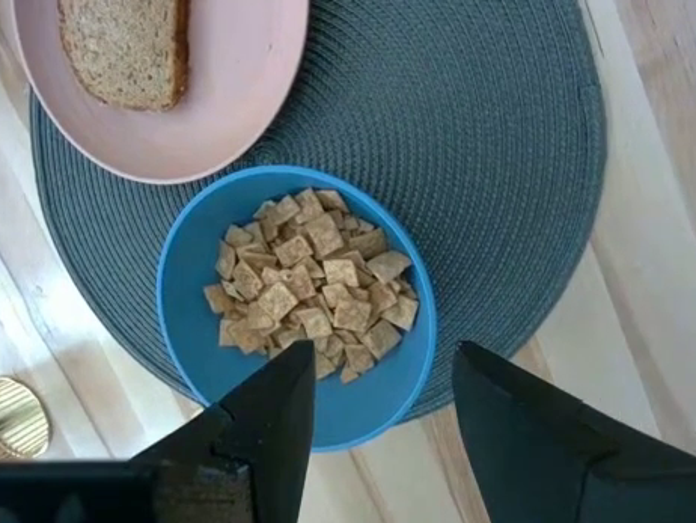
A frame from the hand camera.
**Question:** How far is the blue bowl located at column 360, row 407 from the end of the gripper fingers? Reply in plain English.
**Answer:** Straight-line range from the fingertips to the blue bowl: 0.168 metres.

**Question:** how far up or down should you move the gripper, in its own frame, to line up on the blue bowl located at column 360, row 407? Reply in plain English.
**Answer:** The up/down offset of the blue bowl located at column 360, row 407 from the tool axis, in gripper coordinates, is 0.104 metres down.

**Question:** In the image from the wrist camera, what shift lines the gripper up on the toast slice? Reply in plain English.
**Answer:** To face the toast slice head-on, the hand should translate 0.140 metres left and 0.092 metres up.

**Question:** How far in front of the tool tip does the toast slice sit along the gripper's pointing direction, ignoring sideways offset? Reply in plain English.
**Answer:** Projected onto the approach axis, the distance from the fingertips to the toast slice comes to 0.220 metres.

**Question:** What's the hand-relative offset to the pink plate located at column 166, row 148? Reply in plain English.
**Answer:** Using the gripper's own axes, the move from the fingertips to the pink plate is 0.120 metres left, 0.026 metres up and 0.218 metres forward.

